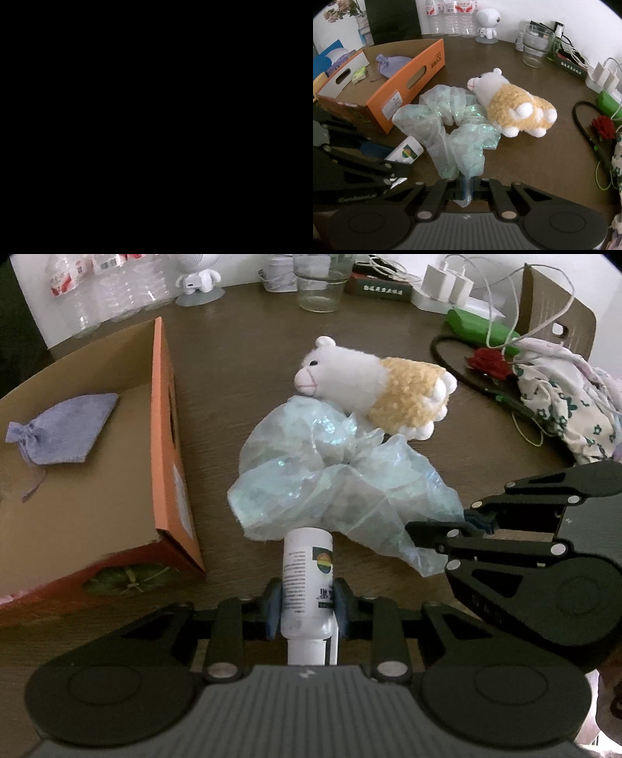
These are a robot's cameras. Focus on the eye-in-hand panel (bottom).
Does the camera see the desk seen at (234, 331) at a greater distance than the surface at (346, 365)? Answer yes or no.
Yes.
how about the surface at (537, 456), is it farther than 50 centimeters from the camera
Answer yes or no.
No.
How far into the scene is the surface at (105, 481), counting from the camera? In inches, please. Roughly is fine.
8 inches.
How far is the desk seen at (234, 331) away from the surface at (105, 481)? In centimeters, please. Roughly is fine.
24 centimeters.
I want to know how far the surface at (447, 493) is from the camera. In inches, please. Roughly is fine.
6 inches.
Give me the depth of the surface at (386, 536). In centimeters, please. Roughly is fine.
17 centimeters.
